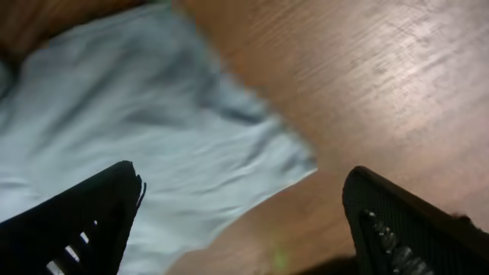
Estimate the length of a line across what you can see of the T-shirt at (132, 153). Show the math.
Physical size ~ 19.8 cm
Edges: (53, 39), (198, 248)
Size in pixels = sqrt((198 - 53)**2 + (248 - 39)**2) = 254 px
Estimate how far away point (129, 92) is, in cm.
14.9
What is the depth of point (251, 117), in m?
0.162
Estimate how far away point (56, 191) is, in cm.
18.9
